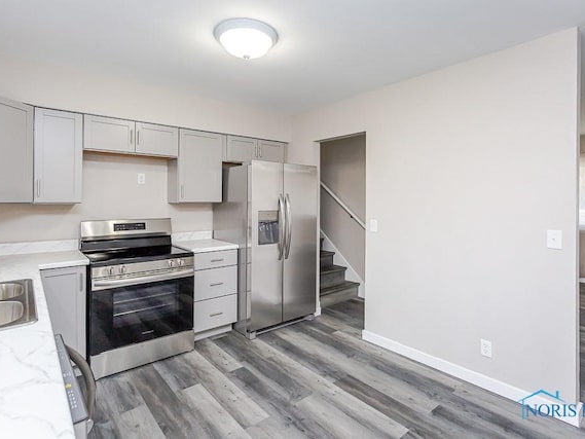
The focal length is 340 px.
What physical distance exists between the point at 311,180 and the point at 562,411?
279cm

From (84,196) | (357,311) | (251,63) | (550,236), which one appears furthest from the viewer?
(357,311)

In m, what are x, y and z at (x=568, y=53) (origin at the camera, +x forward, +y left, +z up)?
(2.09, -1.71, 1.03)

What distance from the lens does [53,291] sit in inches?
98.3

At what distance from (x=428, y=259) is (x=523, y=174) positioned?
3.17ft

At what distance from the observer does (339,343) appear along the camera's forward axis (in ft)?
10.8

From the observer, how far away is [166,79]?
3103 mm

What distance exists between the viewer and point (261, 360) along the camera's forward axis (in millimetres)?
2965

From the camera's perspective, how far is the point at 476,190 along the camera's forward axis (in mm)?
2545

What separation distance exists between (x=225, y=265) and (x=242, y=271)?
179mm

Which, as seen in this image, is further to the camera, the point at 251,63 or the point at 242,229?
the point at 242,229

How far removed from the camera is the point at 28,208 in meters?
2.95

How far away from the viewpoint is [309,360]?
116 inches

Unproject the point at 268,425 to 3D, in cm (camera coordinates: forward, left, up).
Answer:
(211, 14, -126)

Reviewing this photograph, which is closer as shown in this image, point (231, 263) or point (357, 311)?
point (231, 263)

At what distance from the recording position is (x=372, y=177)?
332 centimetres

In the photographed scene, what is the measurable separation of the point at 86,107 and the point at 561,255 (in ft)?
12.2

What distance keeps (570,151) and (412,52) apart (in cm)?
122

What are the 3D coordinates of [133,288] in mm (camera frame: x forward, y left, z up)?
(2802, 1281, -555)

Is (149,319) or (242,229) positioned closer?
(149,319)

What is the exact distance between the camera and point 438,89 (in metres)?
2.77

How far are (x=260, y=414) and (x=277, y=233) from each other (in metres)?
1.76

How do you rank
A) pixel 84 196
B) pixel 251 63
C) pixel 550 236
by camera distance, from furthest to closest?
pixel 84 196, pixel 251 63, pixel 550 236
